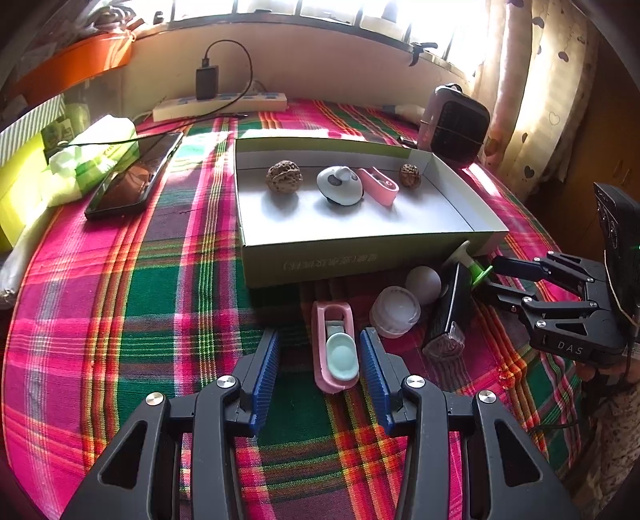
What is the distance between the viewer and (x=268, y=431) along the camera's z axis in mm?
98

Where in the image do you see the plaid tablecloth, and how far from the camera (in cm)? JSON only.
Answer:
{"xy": [132, 288], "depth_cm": 12.8}

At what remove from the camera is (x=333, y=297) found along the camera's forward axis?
0.154 m

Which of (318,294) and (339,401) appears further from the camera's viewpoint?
(318,294)

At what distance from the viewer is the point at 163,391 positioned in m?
0.097

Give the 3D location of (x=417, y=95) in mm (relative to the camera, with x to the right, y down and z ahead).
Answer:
(263, -481, 505)

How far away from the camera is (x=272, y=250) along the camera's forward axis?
12.1 cm

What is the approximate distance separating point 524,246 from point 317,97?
0.532m

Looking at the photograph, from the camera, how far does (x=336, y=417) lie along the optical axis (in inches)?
4.25

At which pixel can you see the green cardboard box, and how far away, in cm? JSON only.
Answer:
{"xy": [360, 260], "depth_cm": 15.0}

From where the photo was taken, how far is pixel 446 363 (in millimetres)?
135

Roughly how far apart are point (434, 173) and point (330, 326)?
0.848 ft

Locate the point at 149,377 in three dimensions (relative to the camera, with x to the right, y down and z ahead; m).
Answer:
(-0.091, 0.056, 0.099)

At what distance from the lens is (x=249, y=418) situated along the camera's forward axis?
66mm

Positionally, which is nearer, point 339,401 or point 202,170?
point 339,401

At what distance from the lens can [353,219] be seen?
0.202 metres

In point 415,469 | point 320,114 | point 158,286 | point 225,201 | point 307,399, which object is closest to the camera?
point 415,469

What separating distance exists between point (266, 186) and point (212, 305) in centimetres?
12.3

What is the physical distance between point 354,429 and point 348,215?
0.528 feet
